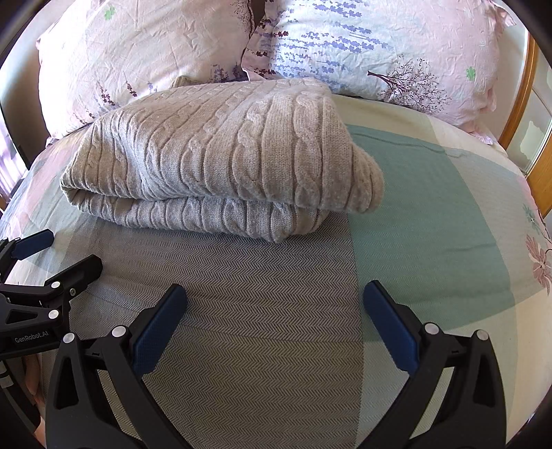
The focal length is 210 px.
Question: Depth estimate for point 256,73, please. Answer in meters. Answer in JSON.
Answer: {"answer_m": 0.256}

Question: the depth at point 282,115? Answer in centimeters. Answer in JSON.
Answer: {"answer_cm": 9.3}

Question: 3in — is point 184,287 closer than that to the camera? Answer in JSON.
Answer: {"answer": false}

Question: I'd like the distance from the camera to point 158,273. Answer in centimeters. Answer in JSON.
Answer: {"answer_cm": 11.3}

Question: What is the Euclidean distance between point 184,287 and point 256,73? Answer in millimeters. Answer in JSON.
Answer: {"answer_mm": 302}

